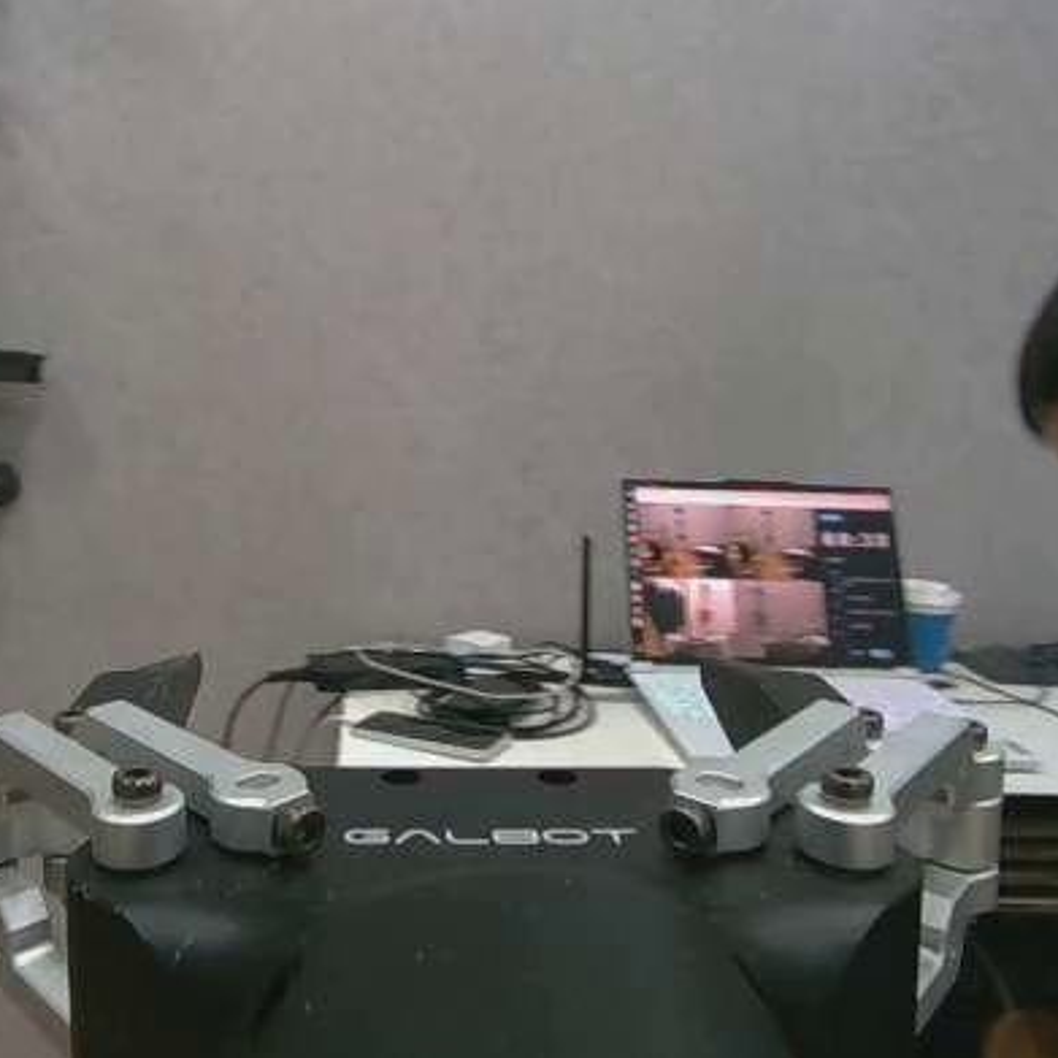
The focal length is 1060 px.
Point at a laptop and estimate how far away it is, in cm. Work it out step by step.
Pixel: (748, 572)
Endpoints: (630, 571), (900, 576)
Apparent size = sqrt((900 - 630)^2 + (576 - 571)^2) = 270 px
Actual size ≈ 34.1 cm
Distance = focal length * actual size / apparent size = 1060 * 34.1 / 270 = 133.9 cm
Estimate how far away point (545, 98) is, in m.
1.48
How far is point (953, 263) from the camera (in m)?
1.51
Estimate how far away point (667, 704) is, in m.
1.16
